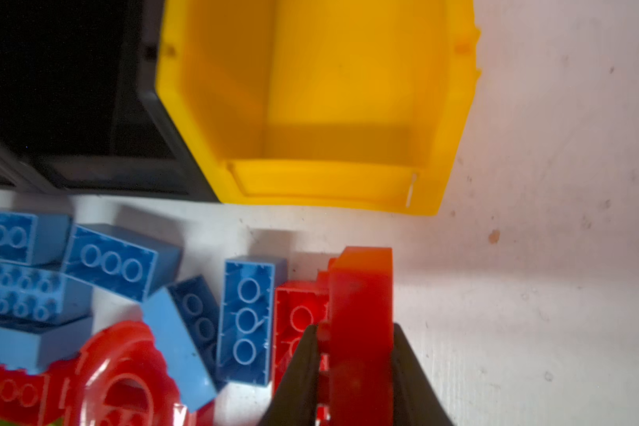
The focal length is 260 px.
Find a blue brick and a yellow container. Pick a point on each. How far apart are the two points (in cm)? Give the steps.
Blue brick: at (115, 259), depth ~ 17.3 cm
Yellow container: at (319, 74), depth ~ 17.9 cm
Offset across the image ~ 17.6 cm
Depth offset = 17.9 - 17.3 = 0.6 cm
Straight-line distance = sqrt(offset across the image**2 + depth offset**2) = sqrt(17.6**2 + 0.6**2) = 17.6 cm
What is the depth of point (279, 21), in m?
0.185
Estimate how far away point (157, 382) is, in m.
0.166
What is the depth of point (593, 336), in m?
0.148
